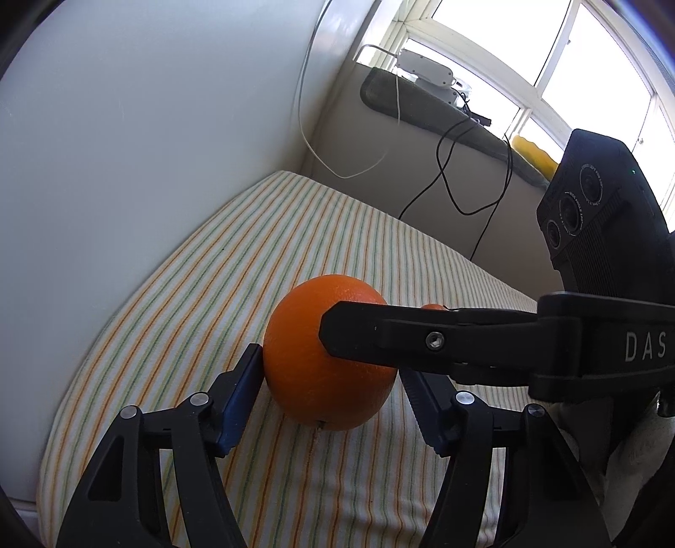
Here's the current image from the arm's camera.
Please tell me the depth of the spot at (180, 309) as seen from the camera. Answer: about 14.0 centimeters
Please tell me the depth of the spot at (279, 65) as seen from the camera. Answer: about 17.1 centimeters
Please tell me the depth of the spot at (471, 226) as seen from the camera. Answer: about 49.7 centimeters
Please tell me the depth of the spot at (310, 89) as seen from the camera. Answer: about 28.3 centimeters
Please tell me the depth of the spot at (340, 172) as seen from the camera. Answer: about 48.0 centimeters
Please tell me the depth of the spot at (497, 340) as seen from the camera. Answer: about 4.9 centimeters
